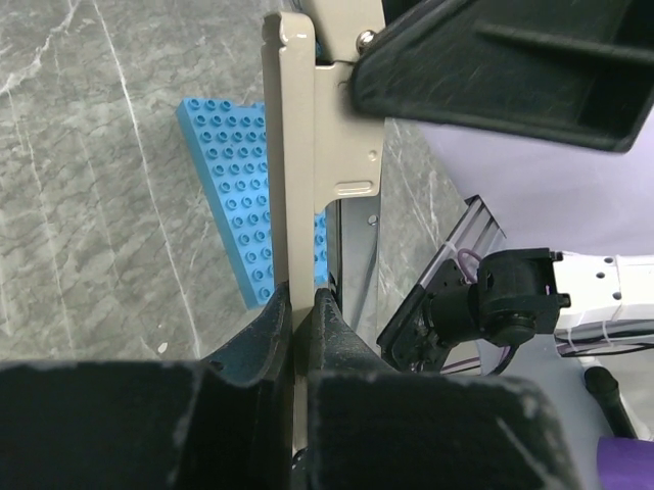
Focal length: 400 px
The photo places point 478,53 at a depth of 3.8 in.
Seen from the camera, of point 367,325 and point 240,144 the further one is point 240,144.
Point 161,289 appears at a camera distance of 11.6 in.
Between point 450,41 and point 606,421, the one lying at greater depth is point 606,421.
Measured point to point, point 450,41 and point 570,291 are 13.1 in apart.
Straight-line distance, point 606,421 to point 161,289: 30.7 in.
